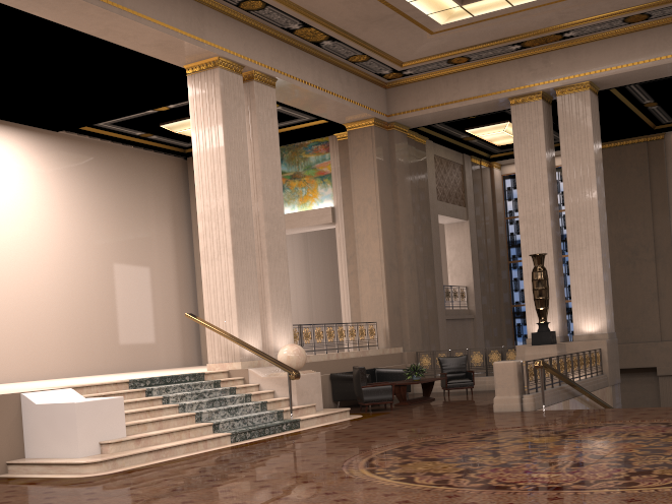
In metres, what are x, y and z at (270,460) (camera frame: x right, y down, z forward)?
(-0.75, 2.39, 10.08)

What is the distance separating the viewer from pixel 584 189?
62.4 ft

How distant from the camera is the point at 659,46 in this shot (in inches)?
720

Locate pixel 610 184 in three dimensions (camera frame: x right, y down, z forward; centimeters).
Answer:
(769, -187, 2535)

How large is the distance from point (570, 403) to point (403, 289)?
6.21 meters

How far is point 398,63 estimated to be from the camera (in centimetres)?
1997

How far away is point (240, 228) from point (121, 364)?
6667 millimetres

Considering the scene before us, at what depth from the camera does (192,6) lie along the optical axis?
15238mm

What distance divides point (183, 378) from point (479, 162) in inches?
574

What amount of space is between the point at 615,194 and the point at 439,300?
248 inches

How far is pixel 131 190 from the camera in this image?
71.7 ft

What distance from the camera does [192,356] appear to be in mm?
23002

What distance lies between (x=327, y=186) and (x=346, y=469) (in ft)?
45.3

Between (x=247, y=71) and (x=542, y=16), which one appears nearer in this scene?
(x=247, y=71)

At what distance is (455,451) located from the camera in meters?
9.76

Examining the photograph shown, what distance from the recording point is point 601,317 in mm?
18643

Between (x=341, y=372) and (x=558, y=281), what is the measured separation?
5.22m

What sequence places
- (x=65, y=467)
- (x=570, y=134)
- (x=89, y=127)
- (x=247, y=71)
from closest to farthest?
(x=65, y=467)
(x=247, y=71)
(x=570, y=134)
(x=89, y=127)

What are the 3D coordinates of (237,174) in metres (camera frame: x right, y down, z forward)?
(-1.73, -1.35, 15.94)

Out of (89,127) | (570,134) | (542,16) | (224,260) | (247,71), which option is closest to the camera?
(224,260)

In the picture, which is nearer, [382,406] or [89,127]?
[382,406]

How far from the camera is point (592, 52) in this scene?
62.1ft

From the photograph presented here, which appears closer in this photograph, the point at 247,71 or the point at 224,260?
the point at 224,260
